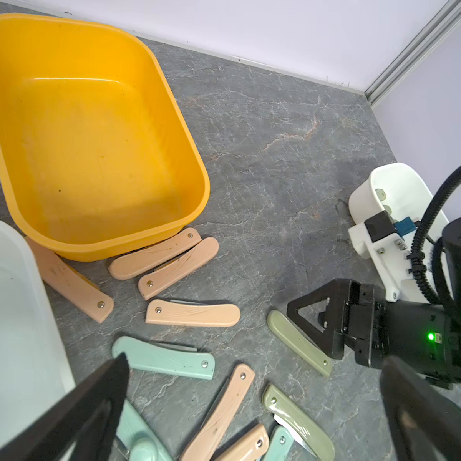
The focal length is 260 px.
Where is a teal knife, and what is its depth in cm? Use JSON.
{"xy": [169, 359], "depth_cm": 24.7}
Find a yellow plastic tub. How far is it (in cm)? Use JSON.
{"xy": [105, 179], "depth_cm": 29.2}
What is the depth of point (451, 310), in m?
0.170
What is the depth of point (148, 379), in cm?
24.1
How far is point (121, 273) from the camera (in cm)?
25.8
